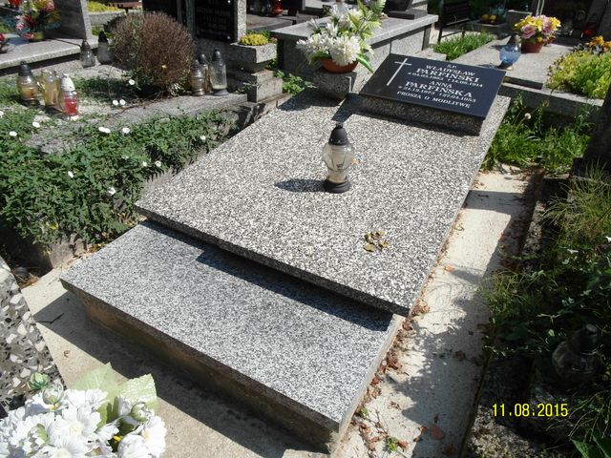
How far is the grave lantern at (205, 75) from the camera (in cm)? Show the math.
Endpoints: (201, 52), (209, 92)
Actual span ≈ 26.7 cm
Span in pixels = sqrt((209 - 201)^2 + (92 - 52)^2) = 41 px
Focal length ≈ 420 px
Depth = focal length * actual span / span in pixels = 420 * 26.7 / 41 = 273.5 cm
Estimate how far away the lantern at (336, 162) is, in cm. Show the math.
Endpoints: (338, 122), (338, 193)
Actual span ≈ 28.0 cm
Span in pixels = 193 - 122 = 71 px
Depth = focal length * actual span / span in pixels = 420 * 28.0 / 71 = 165.6 cm
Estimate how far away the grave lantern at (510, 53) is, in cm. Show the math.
Endpoints: (519, 38), (498, 67)
Actual span ≈ 26.4 cm
Span in pixels = sqrt((519 - 498)^2 + (67 - 38)^2) = 36 px
Depth = focal length * actual span / span in pixels = 420 * 26.4 / 36 = 308.0 cm
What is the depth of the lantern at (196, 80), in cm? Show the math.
Endpoints: (196, 59), (197, 96)
Actual span ≈ 24.9 cm
Span in pixels = sqrt((197 - 196)^2 + (96 - 59)^2) = 37 px
Depth = focal length * actual span / span in pixels = 420 * 24.9 / 37 = 282.6 cm
